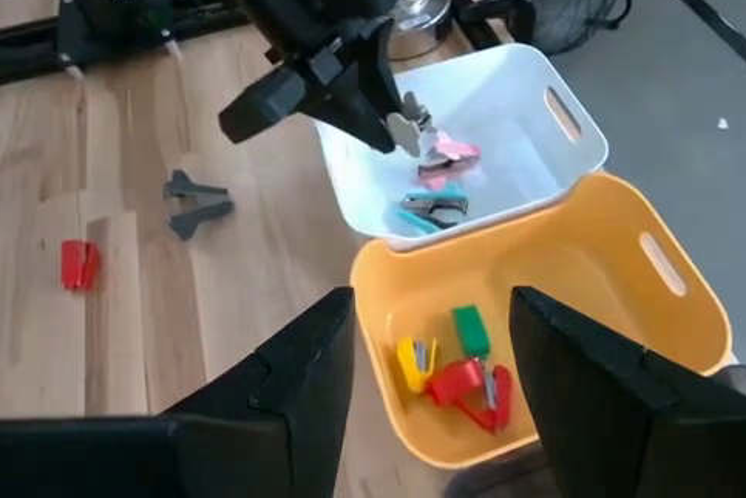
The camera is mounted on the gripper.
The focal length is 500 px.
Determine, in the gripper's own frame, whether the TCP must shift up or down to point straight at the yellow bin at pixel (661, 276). It's down.
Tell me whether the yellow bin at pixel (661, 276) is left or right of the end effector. Right, no doubt.
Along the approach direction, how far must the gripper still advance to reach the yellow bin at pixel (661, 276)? Still 19.9 cm.
